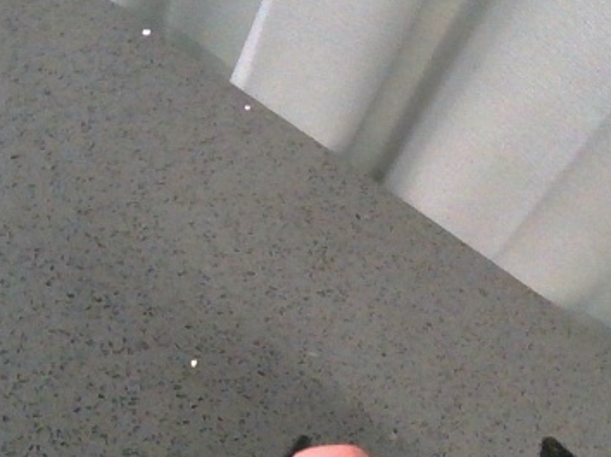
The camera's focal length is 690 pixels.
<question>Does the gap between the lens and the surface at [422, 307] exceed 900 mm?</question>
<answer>No.</answer>
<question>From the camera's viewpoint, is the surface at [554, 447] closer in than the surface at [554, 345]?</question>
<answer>Yes.</answer>
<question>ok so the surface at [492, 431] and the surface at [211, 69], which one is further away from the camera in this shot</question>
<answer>surface at [211, 69]</answer>
